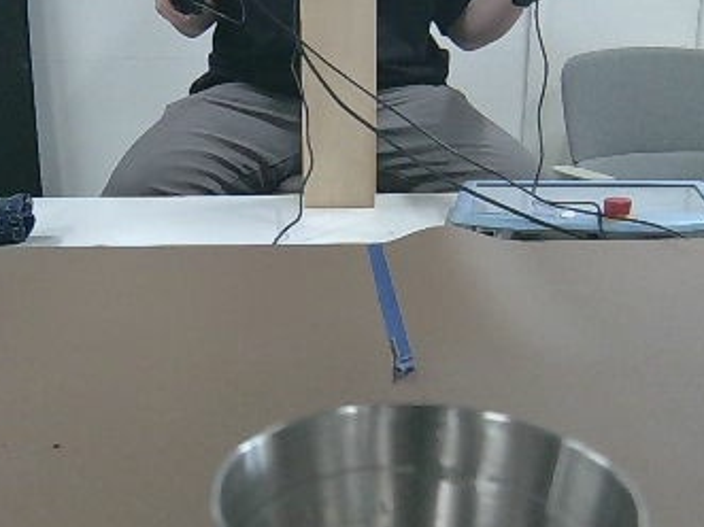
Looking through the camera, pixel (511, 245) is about 0.690 metres away.
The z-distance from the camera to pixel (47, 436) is 0.392 metres.
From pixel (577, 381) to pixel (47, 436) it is 0.234 metres.
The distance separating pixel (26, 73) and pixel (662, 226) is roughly 1.750 metres.
